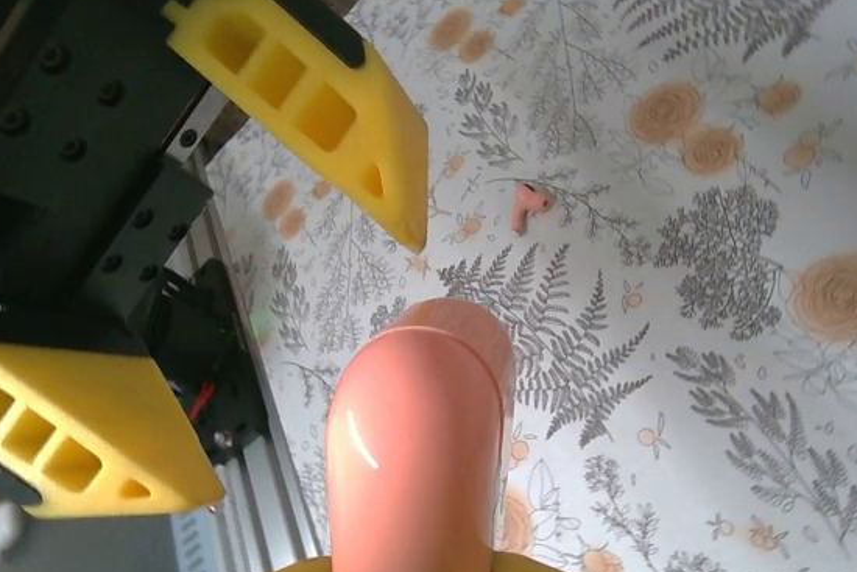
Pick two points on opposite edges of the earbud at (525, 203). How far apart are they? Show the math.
Real size ≈ 2.5 cm
Opposite edges: (511, 218), (541, 189)
Size in pixels = sqrt((541 - 511)^2 + (218 - 189)^2) = 42 px
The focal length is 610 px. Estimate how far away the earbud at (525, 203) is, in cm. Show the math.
Depth = focal length * real size / size in pixels = 610 * 2.5 / 42 = 36.3 cm
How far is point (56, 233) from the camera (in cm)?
15.7
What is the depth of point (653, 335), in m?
0.307
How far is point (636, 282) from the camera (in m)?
0.322
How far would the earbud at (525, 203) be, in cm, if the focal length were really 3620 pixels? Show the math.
Depth = focal length * real size / size in pixels = 3620 * 2.5 / 42 = 215.5 cm
